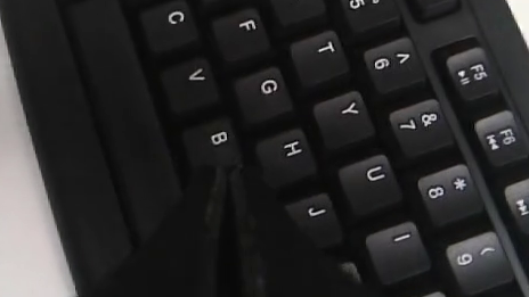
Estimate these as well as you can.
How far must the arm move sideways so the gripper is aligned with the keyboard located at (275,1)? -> Right by 1.5 centimeters
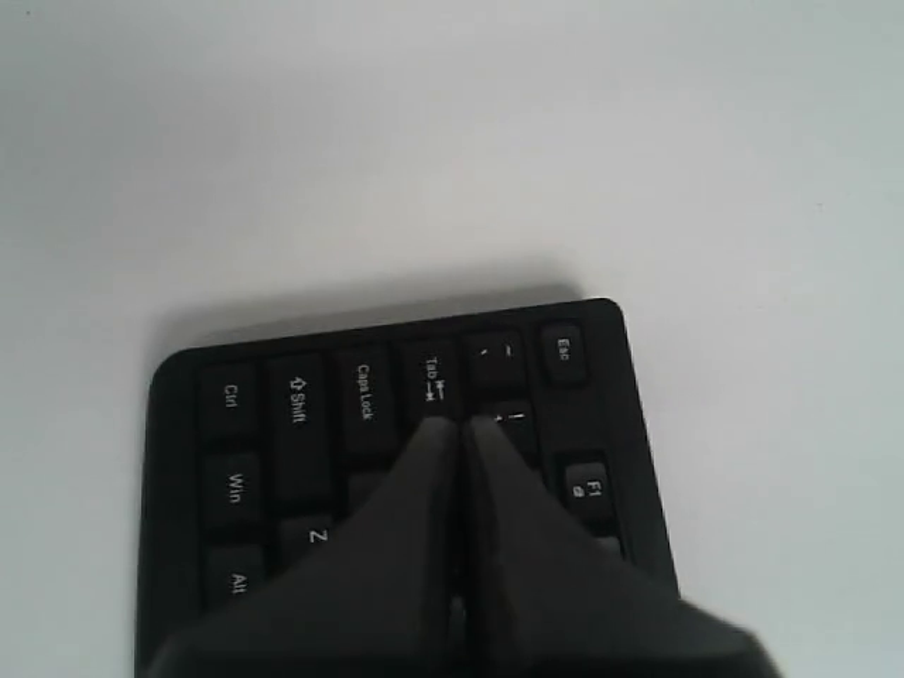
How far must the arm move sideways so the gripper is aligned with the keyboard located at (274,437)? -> Left by 4.9 centimeters
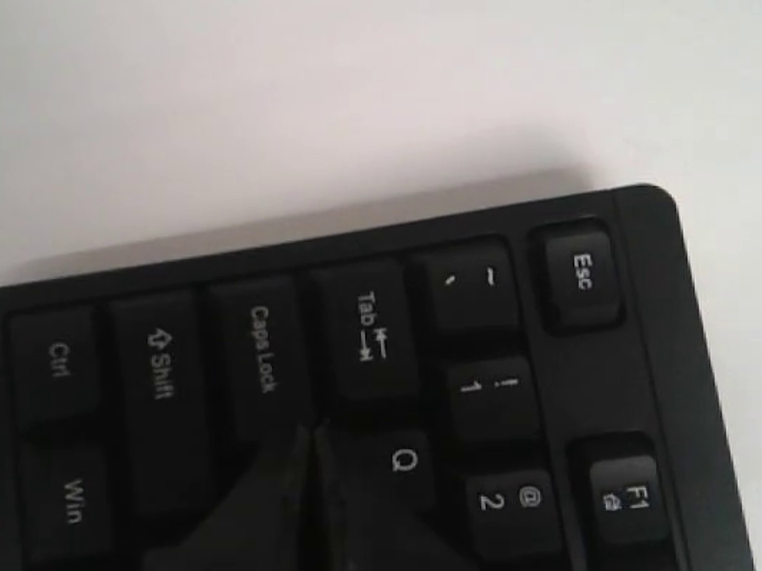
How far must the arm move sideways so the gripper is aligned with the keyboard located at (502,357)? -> Right by 3.4 centimeters
